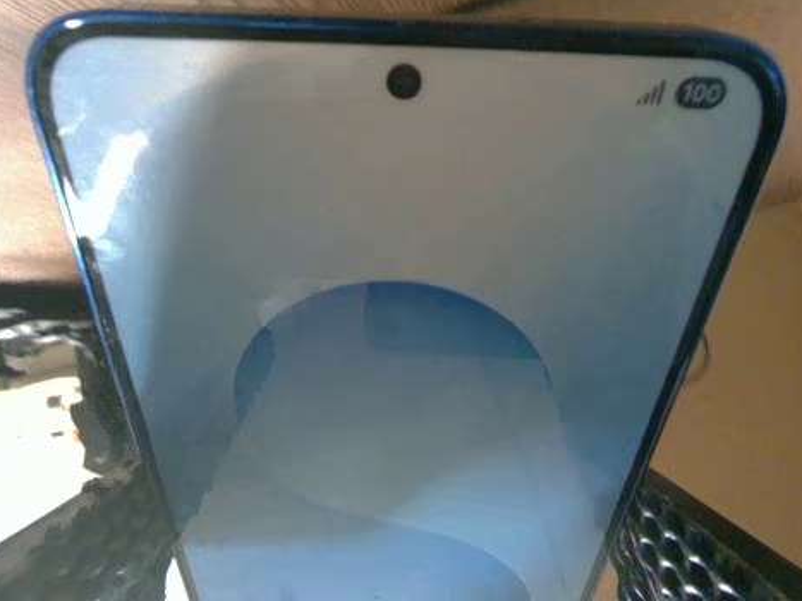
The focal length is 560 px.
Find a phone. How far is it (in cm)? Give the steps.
Location: (407, 213)
Endpoints: (92, 303), (704, 320)
Size in pixels = sqrt((704 - 92)^2 + (320 - 303)^2) = 612 px
Actual size: about 7.5 cm
Depth = focal length * actual size / size in pixels = 560 * 7.5 / 612 = 6.9 cm
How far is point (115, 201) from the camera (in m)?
0.06
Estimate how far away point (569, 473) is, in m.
0.08
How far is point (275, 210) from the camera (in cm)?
6.2
